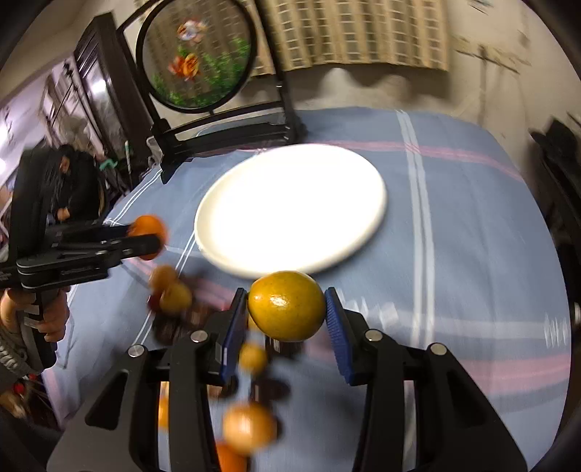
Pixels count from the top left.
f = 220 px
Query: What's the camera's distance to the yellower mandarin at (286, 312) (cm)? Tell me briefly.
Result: Close to 10.2 centimetres.
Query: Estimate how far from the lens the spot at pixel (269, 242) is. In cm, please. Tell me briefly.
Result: Roughly 27.3 centimetres.
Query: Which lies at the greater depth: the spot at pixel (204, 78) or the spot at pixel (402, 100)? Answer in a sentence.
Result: I'd go with the spot at pixel (402, 100).
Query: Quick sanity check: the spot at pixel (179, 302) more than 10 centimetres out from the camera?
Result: Yes.
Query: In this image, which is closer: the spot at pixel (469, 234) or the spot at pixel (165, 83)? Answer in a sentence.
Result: The spot at pixel (469, 234) is nearer.
